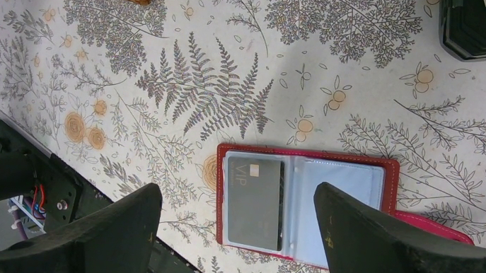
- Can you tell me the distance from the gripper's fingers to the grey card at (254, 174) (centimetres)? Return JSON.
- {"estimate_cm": 13.0}
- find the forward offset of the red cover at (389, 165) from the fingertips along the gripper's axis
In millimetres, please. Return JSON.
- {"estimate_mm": 61}
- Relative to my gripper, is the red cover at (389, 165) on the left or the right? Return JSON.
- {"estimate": "right"}
